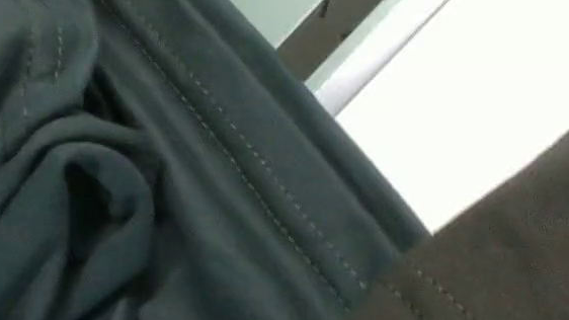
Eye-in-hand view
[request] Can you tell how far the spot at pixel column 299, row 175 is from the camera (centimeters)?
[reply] Roughly 19.7 cm.
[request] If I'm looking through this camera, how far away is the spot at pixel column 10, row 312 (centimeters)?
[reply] Roughly 18.6 cm from the viewpoint.
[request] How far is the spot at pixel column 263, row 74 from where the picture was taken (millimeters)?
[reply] Estimated at 203 mm.
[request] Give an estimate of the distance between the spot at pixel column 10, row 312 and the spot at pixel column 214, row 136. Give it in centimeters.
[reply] My estimate is 5.9 cm.
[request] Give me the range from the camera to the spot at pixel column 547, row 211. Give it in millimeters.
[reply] About 187 mm from the camera.
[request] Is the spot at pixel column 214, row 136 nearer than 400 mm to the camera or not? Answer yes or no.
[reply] yes
